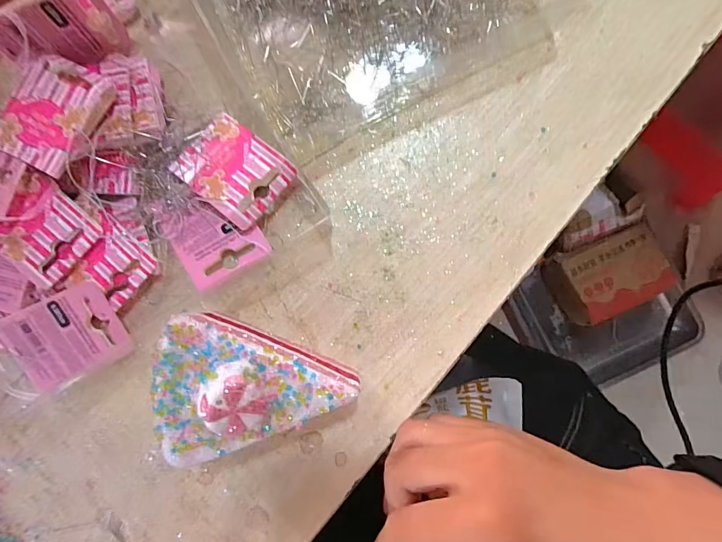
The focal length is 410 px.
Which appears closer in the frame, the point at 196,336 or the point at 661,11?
the point at 196,336

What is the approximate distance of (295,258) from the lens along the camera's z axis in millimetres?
225

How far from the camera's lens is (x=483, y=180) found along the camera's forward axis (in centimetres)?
22.7

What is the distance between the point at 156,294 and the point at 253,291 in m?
0.055

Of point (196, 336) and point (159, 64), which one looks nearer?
point (196, 336)

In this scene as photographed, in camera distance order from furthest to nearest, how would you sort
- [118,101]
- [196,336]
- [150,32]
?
[150,32] → [118,101] → [196,336]

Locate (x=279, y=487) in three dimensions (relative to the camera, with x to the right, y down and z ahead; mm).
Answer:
(-44, 117, 219)

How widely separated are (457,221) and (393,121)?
0.066 m

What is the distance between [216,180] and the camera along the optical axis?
0.213 meters

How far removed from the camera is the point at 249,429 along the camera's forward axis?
165 millimetres

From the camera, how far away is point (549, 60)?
23.0cm

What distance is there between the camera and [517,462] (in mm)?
171

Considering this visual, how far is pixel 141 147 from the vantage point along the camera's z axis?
8.54 inches

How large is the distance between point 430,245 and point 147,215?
15.6 centimetres

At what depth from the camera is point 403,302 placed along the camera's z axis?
0.729ft

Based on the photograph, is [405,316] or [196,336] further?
[405,316]

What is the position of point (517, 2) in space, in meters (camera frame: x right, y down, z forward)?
(0.088, -0.151, 0.231)

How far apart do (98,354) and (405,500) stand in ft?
0.582

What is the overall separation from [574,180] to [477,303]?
85 millimetres

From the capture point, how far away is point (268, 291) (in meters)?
0.225

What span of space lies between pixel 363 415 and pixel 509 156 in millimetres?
162

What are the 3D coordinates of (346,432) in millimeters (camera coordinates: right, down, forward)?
(-8, 86, 218)

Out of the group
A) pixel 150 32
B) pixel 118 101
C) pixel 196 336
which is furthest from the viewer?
pixel 150 32
